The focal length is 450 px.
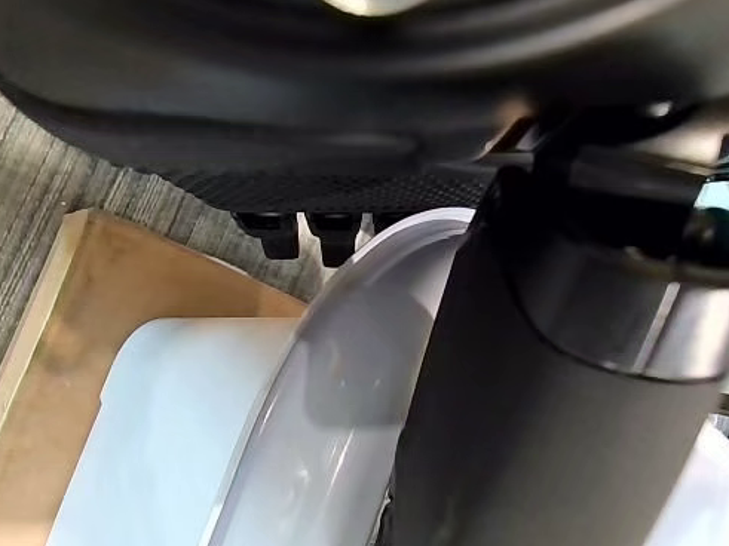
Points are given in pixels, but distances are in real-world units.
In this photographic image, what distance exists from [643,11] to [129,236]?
39.2 centimetres

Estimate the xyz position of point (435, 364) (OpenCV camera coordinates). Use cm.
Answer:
(1.3, 1.6, 7.9)

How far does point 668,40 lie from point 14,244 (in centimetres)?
52.1

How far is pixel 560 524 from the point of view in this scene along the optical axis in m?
0.068

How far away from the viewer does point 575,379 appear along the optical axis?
0.061m

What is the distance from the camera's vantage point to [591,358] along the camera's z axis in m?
0.059

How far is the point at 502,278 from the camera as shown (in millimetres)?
66

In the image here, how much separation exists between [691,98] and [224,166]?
0.060 m

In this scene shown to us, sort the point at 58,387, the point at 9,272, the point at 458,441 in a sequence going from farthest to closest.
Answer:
1. the point at 9,272
2. the point at 58,387
3. the point at 458,441

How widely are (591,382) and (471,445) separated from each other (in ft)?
0.072

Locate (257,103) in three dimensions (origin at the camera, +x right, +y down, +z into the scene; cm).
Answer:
(-1.2, -1.9, 5.2)

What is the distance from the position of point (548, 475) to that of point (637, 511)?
0.016 meters

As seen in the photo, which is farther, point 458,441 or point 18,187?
point 18,187

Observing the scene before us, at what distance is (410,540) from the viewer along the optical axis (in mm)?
82

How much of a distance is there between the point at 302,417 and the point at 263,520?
0.026m

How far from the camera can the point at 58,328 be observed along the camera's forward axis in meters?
0.349

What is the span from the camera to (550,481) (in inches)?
2.61

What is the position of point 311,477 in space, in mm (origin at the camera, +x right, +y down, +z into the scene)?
(-13, 51, 110)

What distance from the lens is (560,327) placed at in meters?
0.060

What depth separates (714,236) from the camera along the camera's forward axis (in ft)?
0.195

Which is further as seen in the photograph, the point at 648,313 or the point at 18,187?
the point at 18,187

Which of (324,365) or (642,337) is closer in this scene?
(642,337)

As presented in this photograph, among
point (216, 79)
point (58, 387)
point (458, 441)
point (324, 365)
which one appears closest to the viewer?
point (216, 79)
